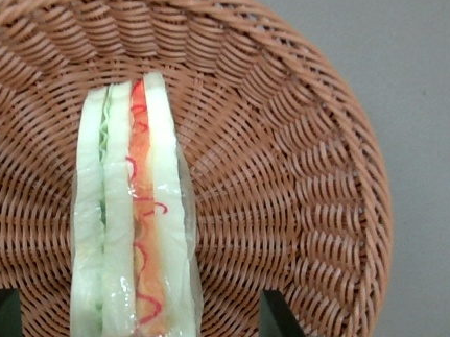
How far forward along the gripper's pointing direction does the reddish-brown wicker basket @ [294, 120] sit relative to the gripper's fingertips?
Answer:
Approx. 8.7 cm
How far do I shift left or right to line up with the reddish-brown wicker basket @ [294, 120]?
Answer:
Right by 8.5 cm
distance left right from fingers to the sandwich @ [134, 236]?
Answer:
Left by 0.3 cm
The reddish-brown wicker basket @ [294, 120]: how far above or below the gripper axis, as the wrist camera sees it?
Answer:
Up by 6.6 cm
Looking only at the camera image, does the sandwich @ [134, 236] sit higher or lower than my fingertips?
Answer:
Higher
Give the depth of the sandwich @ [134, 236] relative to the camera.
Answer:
Approx. 15.8 cm
